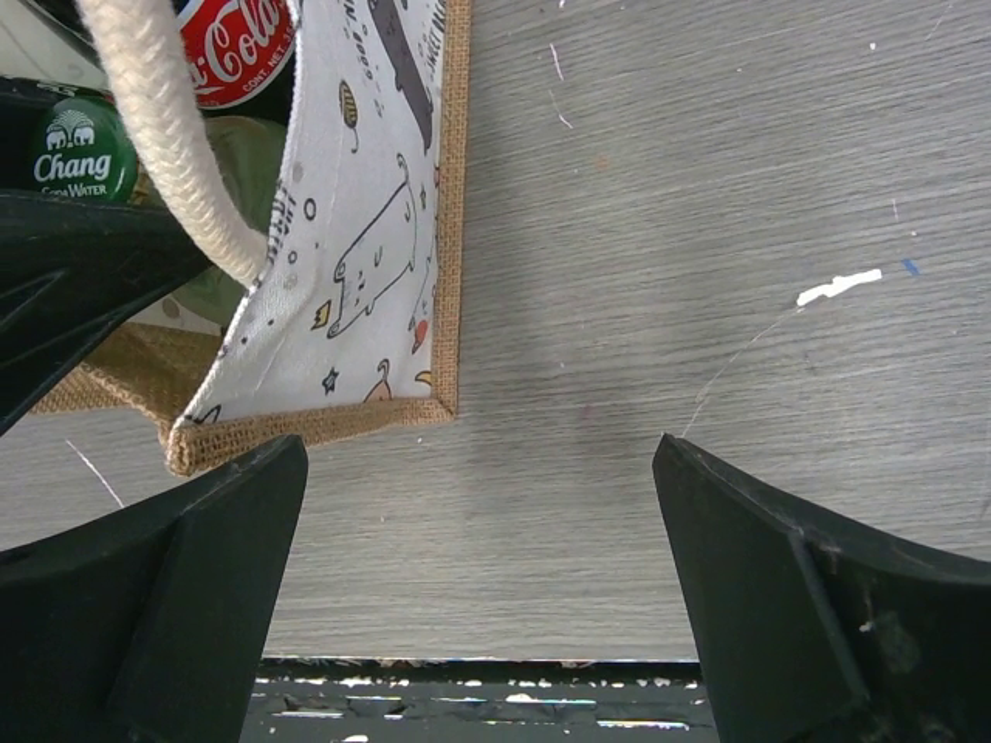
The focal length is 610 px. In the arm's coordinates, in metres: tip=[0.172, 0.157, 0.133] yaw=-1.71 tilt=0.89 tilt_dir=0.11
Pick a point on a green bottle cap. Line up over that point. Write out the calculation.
Green bottle cap: at (84, 155)
Where the gripper would land: (567, 413)
Offset right in the image: about -0.072 m
Offset up in the image: about 0.066 m
Image right, in the arm's axes = (cos(yaw), sin(yaw)) = (cos(-1.71), sin(-1.71)) = (-0.139, -0.990)
Image up, in the arm's axes = (-sin(yaw), cos(yaw)) = (0.990, -0.139)
Move = offset right * image right + offset up * image up = -0.072 * (-0.139, -0.990) + 0.066 * (0.990, -0.139) = (0.075, 0.062) m
Goal = tip + move = (0.172, 0.157) + (0.075, 0.062) = (0.247, 0.219) m
Distance to move = sqrt(0.075^2 + 0.062^2) = 0.097 m
Lined up before the move (within 0.02 m)? 0.097 >= 0.02, so no
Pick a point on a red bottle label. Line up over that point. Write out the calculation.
Red bottle label: at (239, 39)
Where the gripper would land: (567, 413)
Offset right in the image: about -0.065 m
Offset up in the image: about 0.108 m
Image right, in the arm's axes = (cos(yaw), sin(yaw)) = (cos(-1.71), sin(-1.71)) = (-0.139, -0.990)
Image up, in the arm's axes = (-sin(yaw), cos(yaw)) = (0.990, -0.139)
Move = offset right * image right + offset up * image up = -0.065 * (-0.139, -0.990) + 0.108 * (0.990, -0.139) = (0.116, 0.049) m
Goal = tip + move = (0.172, 0.157) + (0.116, 0.049) = (0.288, 0.206) m
Distance to move = sqrt(0.116^2 + 0.049^2) = 0.126 m
Lined up before the move (within 0.02 m)? 0.126 >= 0.02, so no
